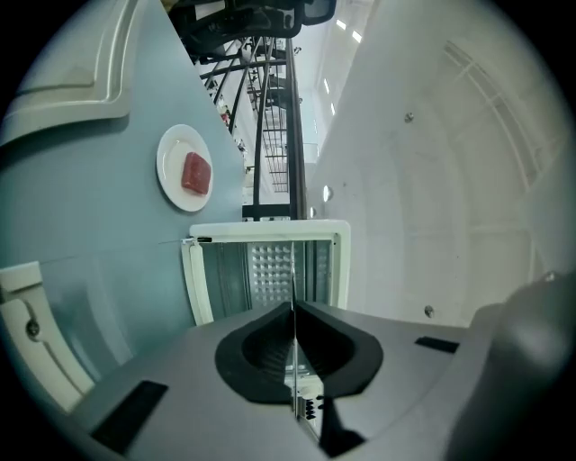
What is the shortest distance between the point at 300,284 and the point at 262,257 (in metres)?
0.152

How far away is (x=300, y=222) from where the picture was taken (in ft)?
0.604

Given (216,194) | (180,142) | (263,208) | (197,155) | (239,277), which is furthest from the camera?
(263,208)

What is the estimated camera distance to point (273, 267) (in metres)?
0.444

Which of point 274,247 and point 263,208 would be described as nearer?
point 274,247

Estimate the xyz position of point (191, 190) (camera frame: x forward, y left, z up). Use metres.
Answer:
(0.203, 0.175, 0.078)

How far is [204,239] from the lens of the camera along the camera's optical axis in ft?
0.621

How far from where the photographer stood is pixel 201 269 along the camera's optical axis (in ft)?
0.636

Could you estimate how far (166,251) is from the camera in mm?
154

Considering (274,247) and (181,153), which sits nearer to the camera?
(181,153)

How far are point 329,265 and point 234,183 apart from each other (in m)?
0.395

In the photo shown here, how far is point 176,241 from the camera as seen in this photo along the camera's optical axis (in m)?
0.178

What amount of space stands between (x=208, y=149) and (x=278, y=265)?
38.1 centimetres

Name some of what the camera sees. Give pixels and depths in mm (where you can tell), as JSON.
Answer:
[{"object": "oven", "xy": [265, 233], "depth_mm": 184}, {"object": "rack", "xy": [292, 269]}]

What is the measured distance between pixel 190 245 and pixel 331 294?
0.232 meters

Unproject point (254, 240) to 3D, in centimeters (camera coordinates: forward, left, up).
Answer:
(19.2, 5.2, -0.9)

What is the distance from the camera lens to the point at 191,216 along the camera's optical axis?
214 millimetres

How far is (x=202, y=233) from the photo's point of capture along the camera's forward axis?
0.607ft
